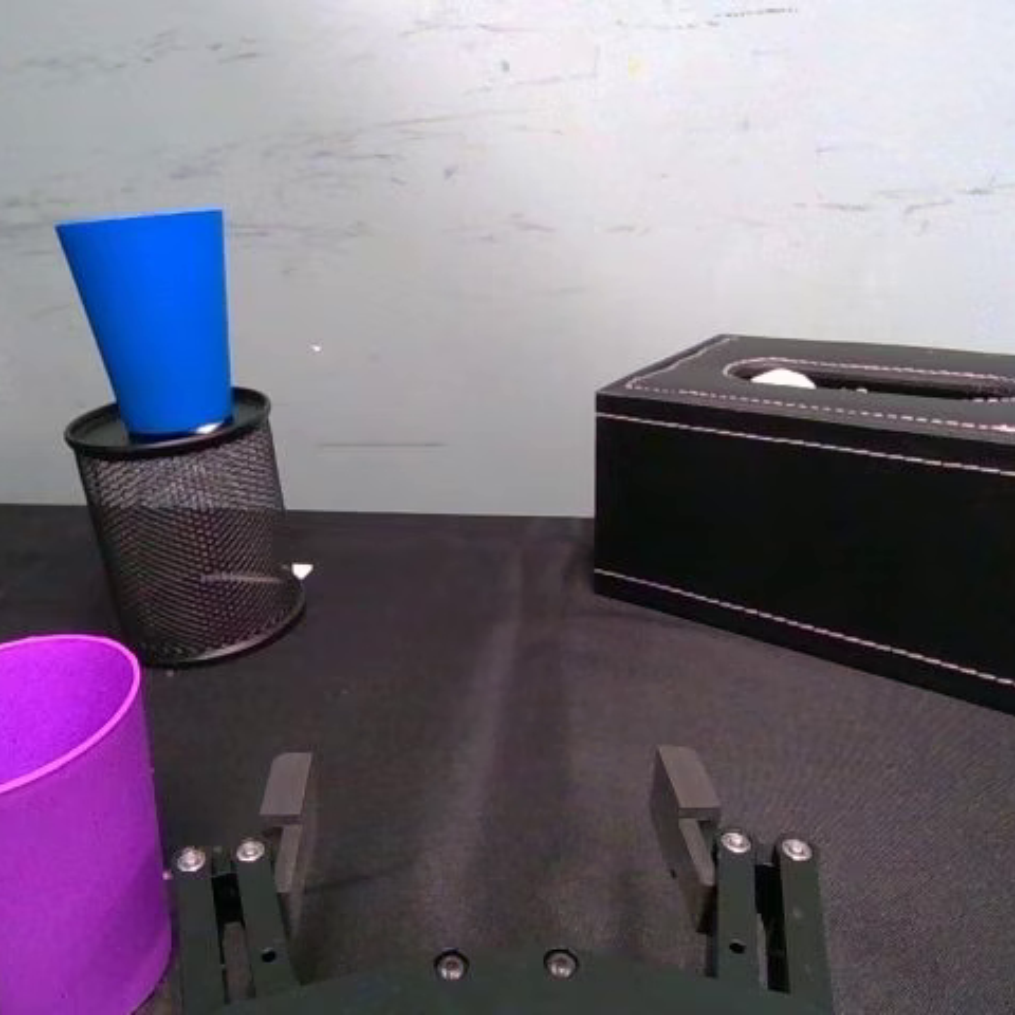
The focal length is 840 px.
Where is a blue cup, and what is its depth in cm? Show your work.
Pixel: (159, 318)
Endpoints: (93, 332), (226, 319)
Span in pixels = sqrt((226 - 93)**2 + (332 - 319)**2) = 134 px
True span ~ 5.0 cm
Depth = focal length * true span / span in pixels = 840 * 5.0 / 134 = 31.3 cm
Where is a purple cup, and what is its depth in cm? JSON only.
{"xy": [13, 817], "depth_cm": 15.8}
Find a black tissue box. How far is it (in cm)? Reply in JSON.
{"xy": [851, 519], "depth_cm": 29.8}
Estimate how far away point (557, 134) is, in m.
0.632
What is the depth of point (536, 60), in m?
0.615
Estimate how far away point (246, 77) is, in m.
0.674
